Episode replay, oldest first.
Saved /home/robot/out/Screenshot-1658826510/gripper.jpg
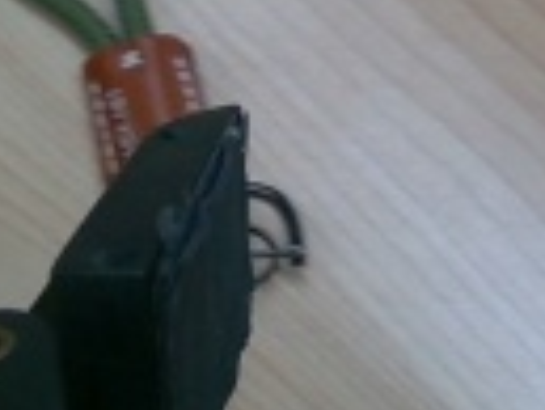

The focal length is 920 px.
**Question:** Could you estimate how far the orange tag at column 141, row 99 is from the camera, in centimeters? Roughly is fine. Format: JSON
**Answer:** {"result_cm": 21}

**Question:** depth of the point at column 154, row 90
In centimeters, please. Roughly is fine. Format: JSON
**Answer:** {"result_cm": 21}

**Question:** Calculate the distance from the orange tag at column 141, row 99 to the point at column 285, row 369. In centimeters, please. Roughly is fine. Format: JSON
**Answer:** {"result_cm": 7}

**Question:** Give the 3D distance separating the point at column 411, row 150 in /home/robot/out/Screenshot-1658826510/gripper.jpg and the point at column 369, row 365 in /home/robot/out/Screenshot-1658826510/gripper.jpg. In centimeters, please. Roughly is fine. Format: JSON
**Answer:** {"result_cm": 5}

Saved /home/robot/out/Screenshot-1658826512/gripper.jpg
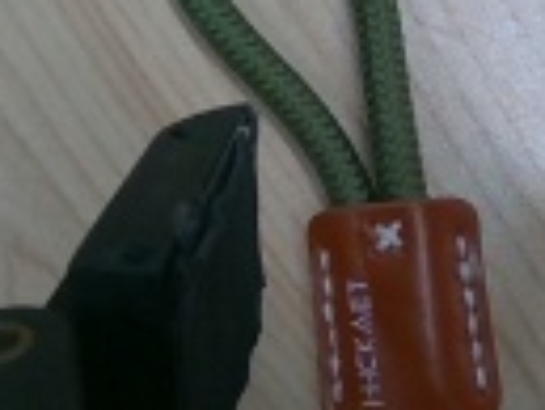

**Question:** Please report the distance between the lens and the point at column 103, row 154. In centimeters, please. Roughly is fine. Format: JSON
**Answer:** {"result_cm": 15}

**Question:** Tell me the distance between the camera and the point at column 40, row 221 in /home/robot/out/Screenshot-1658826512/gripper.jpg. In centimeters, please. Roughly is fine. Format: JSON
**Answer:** {"result_cm": 15}

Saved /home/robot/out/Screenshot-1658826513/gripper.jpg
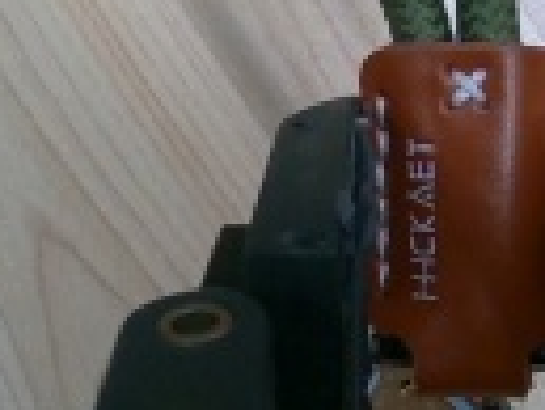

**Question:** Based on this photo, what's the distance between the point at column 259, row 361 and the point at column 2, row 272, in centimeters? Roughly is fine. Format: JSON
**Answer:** {"result_cm": 12}

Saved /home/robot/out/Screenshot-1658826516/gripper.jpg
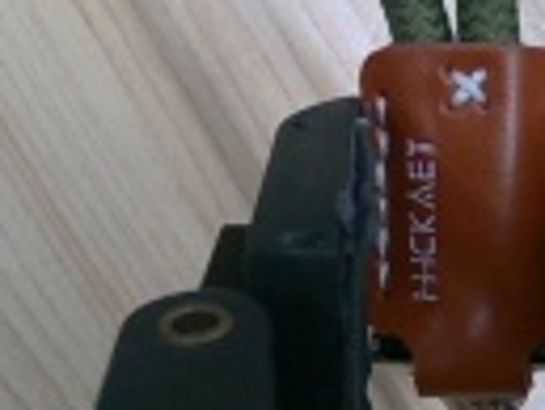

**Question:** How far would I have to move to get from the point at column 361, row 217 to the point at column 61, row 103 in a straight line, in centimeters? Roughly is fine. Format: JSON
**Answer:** {"result_cm": 14}

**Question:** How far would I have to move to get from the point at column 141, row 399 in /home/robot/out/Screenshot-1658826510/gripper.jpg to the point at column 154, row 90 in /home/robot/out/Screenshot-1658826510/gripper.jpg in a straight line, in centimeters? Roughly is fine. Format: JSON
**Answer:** {"result_cm": 14}

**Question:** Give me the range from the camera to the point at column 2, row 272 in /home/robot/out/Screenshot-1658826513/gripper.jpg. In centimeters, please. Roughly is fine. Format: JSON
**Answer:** {"result_cm": 18}

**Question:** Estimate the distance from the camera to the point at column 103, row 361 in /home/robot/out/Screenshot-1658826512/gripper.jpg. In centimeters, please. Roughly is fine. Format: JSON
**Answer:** {"result_cm": 8}

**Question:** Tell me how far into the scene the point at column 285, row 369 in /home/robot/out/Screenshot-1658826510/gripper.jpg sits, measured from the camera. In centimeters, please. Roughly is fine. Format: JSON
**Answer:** {"result_cm": 20}

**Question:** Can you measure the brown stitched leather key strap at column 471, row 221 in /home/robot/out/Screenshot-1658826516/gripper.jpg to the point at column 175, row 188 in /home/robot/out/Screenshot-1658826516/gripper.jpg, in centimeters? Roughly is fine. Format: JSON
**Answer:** {"result_cm": 12}

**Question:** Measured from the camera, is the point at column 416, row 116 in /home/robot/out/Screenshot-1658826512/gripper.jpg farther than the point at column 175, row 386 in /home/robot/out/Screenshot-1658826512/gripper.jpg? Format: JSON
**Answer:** {"result": true}

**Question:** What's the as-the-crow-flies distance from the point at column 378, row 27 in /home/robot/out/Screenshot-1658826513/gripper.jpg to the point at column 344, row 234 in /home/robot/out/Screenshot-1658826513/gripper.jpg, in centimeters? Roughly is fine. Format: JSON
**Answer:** {"result_cm": 11}

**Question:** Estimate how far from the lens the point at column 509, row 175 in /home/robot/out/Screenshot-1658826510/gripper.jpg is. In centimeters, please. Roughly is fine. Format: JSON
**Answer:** {"result_cm": 21}

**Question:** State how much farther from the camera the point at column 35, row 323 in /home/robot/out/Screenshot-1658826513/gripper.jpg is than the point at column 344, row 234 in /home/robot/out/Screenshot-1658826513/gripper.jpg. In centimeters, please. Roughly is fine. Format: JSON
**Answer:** {"result_cm": 10}

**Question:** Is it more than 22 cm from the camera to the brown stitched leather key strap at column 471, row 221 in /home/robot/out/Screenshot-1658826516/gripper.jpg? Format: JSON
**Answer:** {"result": false}

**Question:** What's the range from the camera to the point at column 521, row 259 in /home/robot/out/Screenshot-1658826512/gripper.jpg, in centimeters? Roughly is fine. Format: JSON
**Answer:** {"result_cm": 14}

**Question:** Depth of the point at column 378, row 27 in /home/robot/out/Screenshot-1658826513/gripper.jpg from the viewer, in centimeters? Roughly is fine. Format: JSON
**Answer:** {"result_cm": 18}

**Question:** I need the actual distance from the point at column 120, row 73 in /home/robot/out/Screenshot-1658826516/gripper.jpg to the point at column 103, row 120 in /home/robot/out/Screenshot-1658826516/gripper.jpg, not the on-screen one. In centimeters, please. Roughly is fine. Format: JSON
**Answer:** {"result_cm": 1}

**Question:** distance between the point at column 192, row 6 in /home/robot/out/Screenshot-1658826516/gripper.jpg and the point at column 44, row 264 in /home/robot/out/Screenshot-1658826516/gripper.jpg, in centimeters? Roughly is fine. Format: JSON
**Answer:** {"result_cm": 7}

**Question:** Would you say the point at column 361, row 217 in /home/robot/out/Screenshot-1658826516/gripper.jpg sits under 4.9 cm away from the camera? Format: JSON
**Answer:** {"result": false}

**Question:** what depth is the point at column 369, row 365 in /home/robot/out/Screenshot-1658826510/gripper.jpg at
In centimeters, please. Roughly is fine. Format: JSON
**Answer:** {"result_cm": 20}

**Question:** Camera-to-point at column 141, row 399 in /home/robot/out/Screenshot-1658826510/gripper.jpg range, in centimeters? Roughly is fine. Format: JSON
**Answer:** {"result_cm": 8}

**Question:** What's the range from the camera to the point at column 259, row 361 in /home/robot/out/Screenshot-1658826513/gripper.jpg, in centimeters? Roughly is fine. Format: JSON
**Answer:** {"result_cm": 7}

